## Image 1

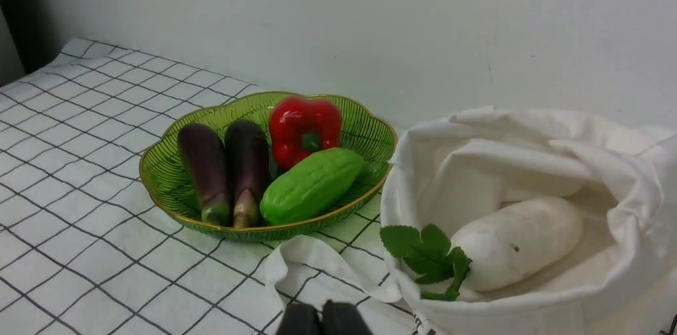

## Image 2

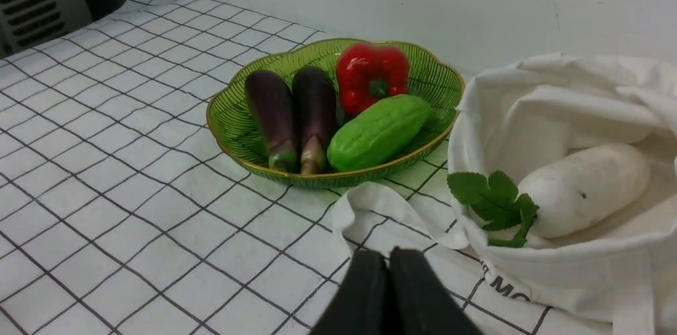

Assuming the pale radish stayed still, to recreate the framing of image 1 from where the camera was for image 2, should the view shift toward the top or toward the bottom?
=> toward the top
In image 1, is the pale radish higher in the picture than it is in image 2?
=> no
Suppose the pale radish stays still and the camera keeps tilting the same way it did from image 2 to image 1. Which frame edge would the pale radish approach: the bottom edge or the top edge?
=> the bottom edge
